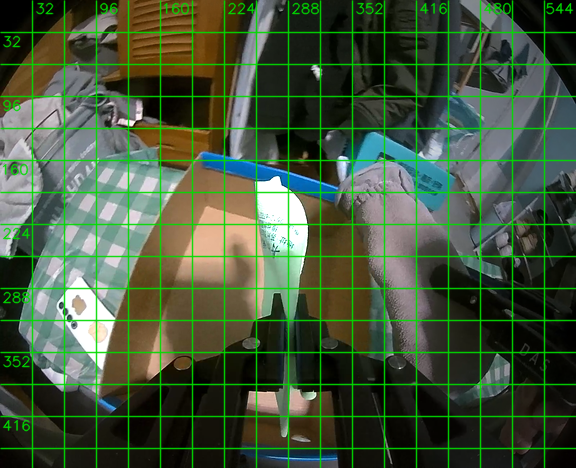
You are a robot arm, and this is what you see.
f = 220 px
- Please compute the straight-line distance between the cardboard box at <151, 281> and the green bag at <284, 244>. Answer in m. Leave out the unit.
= 0.179
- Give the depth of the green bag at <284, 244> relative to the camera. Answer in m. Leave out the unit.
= 0.112
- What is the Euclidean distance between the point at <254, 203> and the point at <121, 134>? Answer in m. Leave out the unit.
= 0.716
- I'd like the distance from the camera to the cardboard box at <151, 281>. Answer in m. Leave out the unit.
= 0.206
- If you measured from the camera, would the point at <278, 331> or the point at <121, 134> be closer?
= point at <278, 331>
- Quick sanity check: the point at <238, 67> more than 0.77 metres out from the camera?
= No.
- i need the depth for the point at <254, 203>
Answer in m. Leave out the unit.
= 0.325
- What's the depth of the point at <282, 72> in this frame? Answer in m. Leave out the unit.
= 0.404
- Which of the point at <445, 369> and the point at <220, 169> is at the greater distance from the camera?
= point at <220, 169>
